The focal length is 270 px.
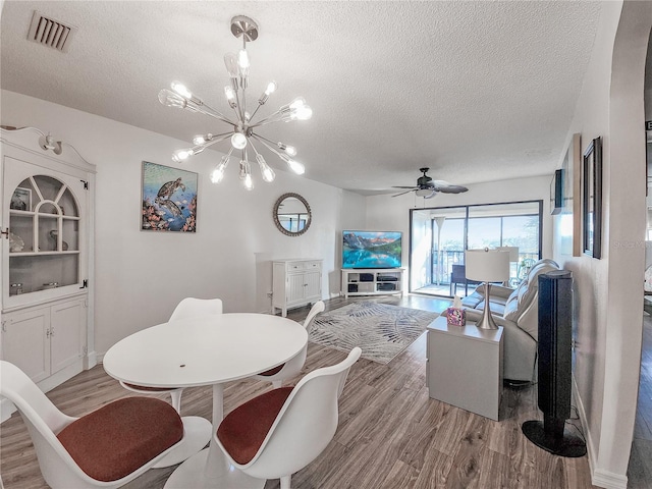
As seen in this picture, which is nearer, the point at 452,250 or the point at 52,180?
the point at 52,180

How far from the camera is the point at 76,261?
97.3 inches

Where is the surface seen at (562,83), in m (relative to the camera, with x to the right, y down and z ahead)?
(1.79, -1.22, 2.04)

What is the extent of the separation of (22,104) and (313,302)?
4.25 metres

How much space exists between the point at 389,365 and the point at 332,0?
2.87 meters

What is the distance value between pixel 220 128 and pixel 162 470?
289 cm

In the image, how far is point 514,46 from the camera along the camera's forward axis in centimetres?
168

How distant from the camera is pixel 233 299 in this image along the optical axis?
3.91m

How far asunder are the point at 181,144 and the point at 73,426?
3.01m

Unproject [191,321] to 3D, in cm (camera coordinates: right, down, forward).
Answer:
(-90, 52, 181)

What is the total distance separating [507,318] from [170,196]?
12.2 ft

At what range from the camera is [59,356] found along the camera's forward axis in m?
2.26

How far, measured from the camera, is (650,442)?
5.32ft

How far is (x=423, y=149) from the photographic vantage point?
3.51m

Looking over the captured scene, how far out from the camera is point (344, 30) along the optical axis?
61.0 inches

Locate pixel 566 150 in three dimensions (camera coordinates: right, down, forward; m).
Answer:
(2.63, -1.03, 2.94)

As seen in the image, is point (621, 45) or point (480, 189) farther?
point (480, 189)

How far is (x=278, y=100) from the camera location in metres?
2.30

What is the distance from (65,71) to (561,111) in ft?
13.4

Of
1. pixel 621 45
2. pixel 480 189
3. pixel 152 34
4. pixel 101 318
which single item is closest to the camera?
pixel 621 45

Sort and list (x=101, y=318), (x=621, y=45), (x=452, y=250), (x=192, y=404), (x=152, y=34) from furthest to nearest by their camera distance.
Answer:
(x=452, y=250), (x=101, y=318), (x=192, y=404), (x=152, y=34), (x=621, y=45)

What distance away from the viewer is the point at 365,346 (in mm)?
3191

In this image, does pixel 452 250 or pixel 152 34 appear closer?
pixel 152 34
